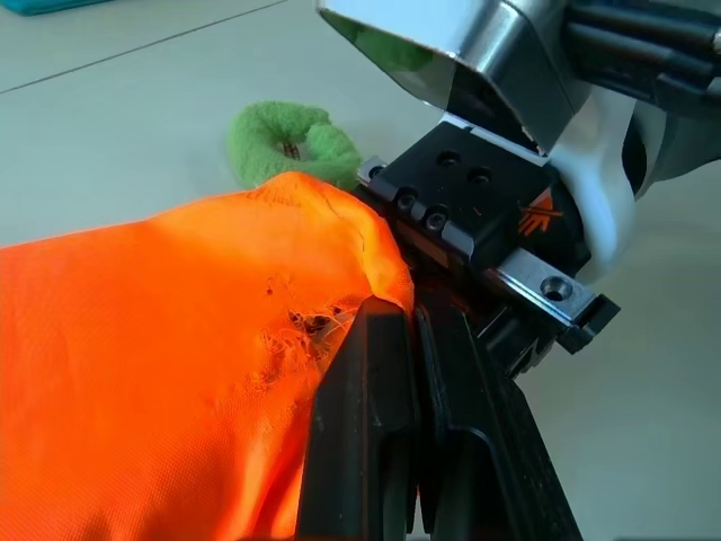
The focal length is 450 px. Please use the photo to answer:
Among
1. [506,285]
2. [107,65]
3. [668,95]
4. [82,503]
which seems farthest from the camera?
[107,65]

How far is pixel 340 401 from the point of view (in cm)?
6.5

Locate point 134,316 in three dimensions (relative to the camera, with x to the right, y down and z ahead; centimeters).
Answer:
(-5.5, 1.1, 10.7)

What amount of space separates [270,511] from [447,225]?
7.1cm

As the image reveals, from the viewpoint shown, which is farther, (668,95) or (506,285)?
(506,285)

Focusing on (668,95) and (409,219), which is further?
(409,219)

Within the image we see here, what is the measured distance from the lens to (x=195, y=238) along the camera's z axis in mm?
124

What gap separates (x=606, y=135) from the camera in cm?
9.5

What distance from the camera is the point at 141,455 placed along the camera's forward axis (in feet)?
0.278

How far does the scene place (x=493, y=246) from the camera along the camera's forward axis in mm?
103

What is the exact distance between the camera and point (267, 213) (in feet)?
0.399

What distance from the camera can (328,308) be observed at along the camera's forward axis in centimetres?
10.8

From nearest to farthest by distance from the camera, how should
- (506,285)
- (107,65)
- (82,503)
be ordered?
(82,503) → (506,285) → (107,65)

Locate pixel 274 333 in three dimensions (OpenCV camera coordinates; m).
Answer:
(-0.020, 0.014, 0.105)

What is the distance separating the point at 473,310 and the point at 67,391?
0.097 m

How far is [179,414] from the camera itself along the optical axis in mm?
91

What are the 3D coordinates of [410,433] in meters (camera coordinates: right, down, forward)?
(0.007, 0.022, 0.061)

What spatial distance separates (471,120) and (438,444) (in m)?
0.087

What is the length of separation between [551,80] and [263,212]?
7.9 cm

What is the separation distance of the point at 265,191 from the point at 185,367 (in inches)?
2.09

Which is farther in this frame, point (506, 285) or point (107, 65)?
point (107, 65)

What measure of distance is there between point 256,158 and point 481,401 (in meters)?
0.170

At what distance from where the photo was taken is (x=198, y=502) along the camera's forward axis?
0.271 feet
